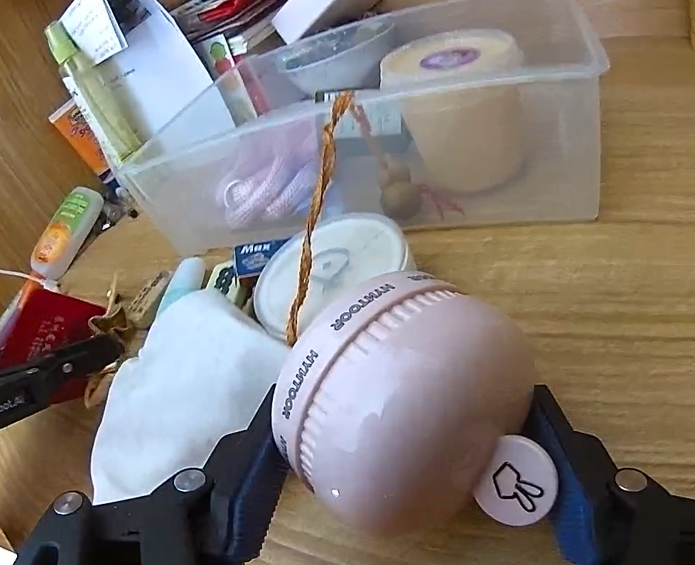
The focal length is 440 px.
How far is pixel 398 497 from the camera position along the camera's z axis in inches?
2.89

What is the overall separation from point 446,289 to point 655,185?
0.147m

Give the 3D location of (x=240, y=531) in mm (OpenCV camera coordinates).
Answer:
(-21, 45, 70)

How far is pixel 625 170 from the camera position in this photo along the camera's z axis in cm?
17.9

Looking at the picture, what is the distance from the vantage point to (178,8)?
34.9 centimetres

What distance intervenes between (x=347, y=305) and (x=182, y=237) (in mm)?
211

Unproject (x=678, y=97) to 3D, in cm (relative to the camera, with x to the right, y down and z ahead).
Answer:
(20.6, -12.1, 20.2)

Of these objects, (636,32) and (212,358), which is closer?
(212,358)

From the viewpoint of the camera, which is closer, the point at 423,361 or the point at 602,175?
the point at 423,361

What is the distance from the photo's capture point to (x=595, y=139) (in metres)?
0.137

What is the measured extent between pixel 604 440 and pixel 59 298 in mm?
295

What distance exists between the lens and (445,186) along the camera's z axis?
0.593ft

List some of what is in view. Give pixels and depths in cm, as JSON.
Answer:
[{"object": "tape roll", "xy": [455, 112], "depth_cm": 14.9}]

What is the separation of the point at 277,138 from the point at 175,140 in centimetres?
12.2

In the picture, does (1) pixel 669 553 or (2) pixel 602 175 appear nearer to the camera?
(1) pixel 669 553

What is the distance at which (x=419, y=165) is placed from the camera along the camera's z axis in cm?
17.6

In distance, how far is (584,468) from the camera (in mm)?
70

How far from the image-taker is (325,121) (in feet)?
0.556
